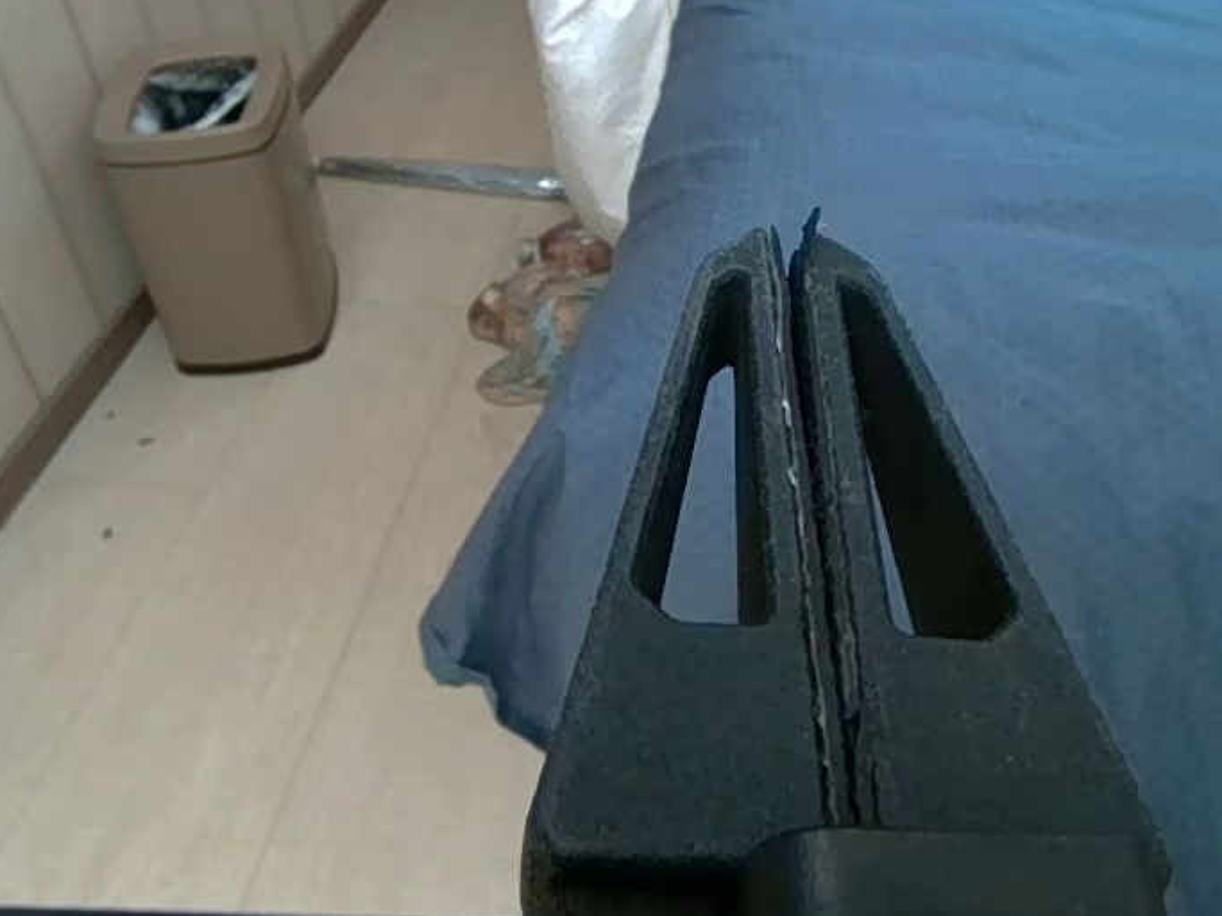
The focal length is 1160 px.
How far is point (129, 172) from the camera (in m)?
1.034
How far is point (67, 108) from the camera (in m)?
1.110
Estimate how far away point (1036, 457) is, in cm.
38.2
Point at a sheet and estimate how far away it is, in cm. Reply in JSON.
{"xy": [1192, 33], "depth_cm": 55.6}
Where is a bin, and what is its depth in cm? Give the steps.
Pixel: (215, 185)
Edge pixels: (178, 45), (253, 368)
Size in the image = sqrt((253 - 178)^2 + (368 - 45)^2) = 332 px
Actual size: about 32.9 cm
Distance = focal length * actual size / size in the image = 1160 * 32.9 / 332 = 115.0 cm
